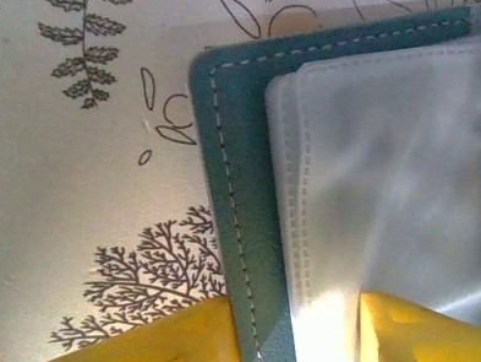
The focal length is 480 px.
Q: Work out how far the teal card holder near (238, 199) is from the camera's viewpoint.
A: roughly 3.4 in
Q: how far away is the point at (279, 60) from the camera in this shot
A: roughly 3.1 in
Q: Is it the point at (3, 3) or the point at (346, 291) that's farther from the camera?
A: the point at (346, 291)
Q: Estimate the camera's range to the point at (139, 198).
A: roughly 3.4 in
